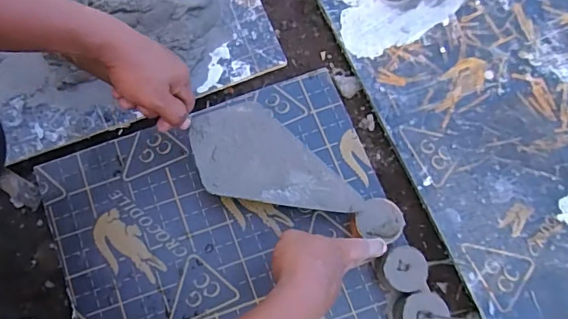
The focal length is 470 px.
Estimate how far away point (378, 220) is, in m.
0.560
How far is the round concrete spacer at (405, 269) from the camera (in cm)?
56.5
